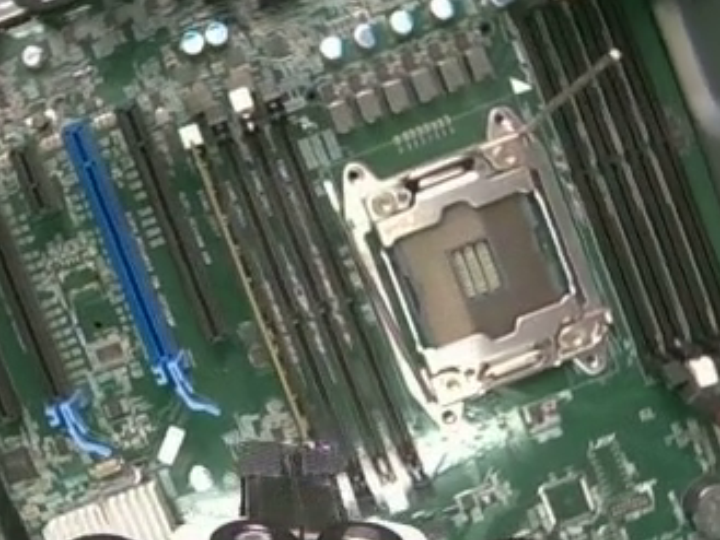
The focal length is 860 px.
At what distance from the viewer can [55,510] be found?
31.5 cm

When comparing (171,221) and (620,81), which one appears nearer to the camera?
(171,221)

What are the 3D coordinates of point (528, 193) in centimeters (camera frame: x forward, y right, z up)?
(32.0, 5.9, 2.8)

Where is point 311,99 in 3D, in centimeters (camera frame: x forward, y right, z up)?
(30.9, -1.8, 6.2)

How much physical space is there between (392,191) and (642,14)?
0.11m

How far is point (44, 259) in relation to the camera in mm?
304

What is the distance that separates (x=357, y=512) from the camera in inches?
12.41

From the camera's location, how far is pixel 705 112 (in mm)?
325

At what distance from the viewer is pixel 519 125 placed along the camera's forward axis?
0.32 m

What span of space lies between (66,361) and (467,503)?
156mm

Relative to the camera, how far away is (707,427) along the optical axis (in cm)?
34.3

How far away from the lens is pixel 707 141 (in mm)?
330

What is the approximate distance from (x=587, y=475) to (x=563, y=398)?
3.0 cm

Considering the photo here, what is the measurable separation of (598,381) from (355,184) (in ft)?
0.38

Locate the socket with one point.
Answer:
[480,270]

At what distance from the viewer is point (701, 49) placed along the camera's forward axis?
31.5cm
